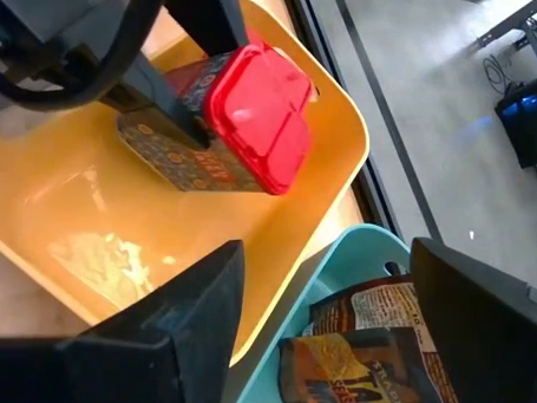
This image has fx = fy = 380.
**Question:** Suppose the planner flips the frame vertically. Which side, right or left, holds the teal tray at (x=366, y=248)?
**Answer:** right

**Question:** After spinning the image a full circle, would the teal tray at (x=366, y=248) lie left or right of centre?
**Answer:** right

